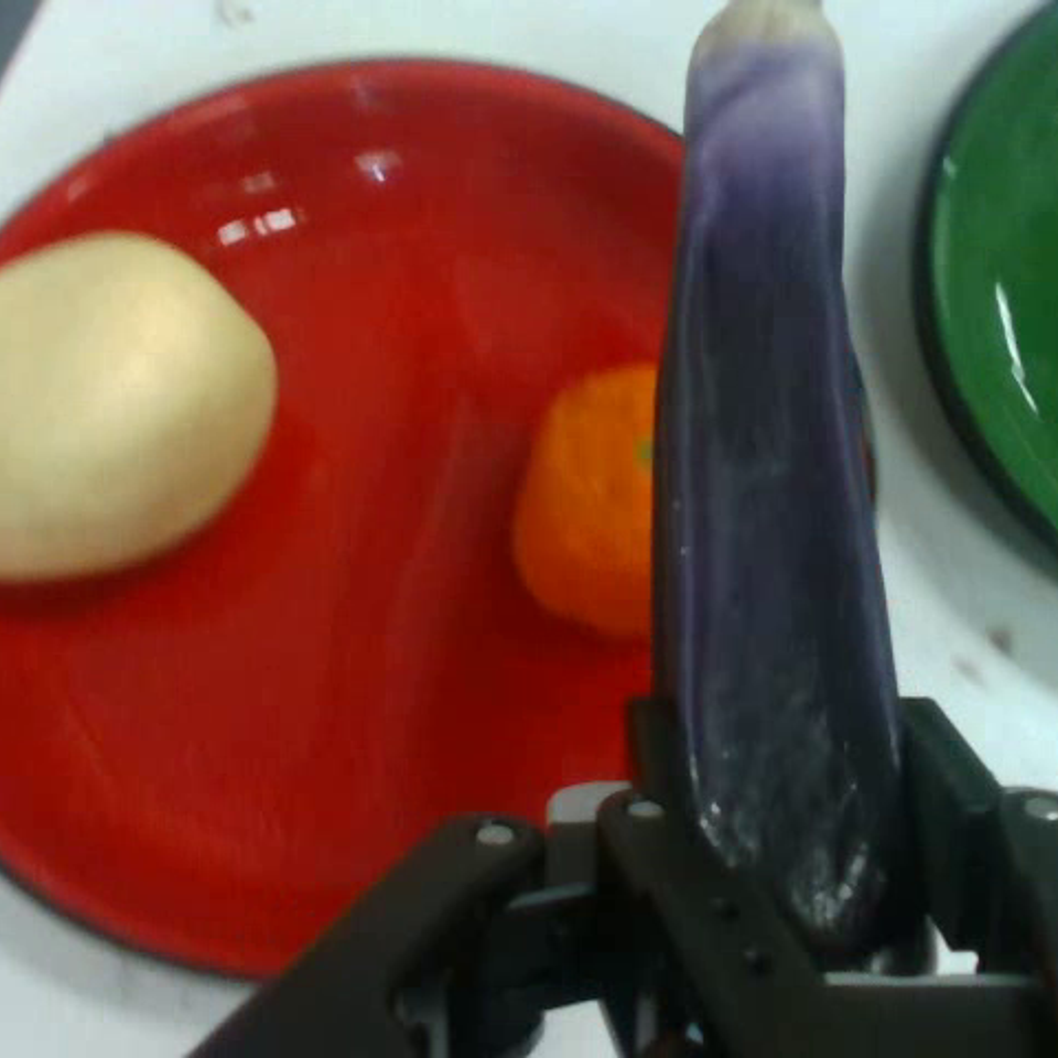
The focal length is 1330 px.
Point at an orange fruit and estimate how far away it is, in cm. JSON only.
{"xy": [585, 501], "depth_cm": 28.9}
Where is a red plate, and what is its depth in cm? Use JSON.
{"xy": [197, 743], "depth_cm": 32.8}
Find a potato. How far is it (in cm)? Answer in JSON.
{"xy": [104, 384], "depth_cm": 29.2}
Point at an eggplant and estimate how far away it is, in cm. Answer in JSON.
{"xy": [774, 671], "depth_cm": 17.1}
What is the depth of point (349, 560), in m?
0.343
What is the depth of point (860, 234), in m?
0.371
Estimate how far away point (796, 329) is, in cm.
18.6
